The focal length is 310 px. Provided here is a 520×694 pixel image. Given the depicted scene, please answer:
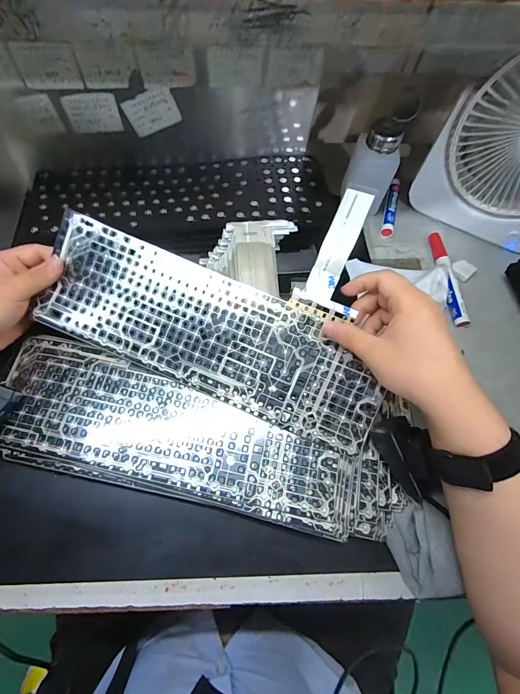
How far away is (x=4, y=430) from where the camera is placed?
0.29 metres

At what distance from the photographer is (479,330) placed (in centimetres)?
39.6

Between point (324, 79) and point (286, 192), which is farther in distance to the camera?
point (324, 79)

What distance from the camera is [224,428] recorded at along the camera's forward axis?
1.004 feet

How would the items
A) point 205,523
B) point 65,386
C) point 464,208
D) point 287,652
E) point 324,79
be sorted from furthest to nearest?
point 324,79 > point 464,208 > point 287,652 > point 65,386 > point 205,523

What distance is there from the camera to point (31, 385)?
31.4cm

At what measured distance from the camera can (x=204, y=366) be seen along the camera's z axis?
1.057 feet

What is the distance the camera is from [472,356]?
0.39m

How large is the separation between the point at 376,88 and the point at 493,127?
226 mm

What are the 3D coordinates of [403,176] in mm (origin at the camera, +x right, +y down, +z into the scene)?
(214, -255, 517)

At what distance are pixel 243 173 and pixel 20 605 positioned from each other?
52.6 cm

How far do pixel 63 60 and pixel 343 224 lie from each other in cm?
33.5

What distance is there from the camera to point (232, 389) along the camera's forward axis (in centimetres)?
31.8

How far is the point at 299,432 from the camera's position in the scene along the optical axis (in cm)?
30.8

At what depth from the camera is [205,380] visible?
12.63 inches

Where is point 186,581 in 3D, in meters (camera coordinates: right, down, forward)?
(-0.067, 0.210, 0.260)

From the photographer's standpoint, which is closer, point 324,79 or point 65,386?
point 65,386

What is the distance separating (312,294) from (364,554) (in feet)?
0.82

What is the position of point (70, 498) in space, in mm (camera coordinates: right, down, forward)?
(-182, 146, 277)

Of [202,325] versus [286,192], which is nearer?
[202,325]

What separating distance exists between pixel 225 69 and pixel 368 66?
0.27 meters

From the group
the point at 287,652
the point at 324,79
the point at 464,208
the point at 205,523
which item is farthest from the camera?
the point at 324,79

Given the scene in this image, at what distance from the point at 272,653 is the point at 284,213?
21.03 inches
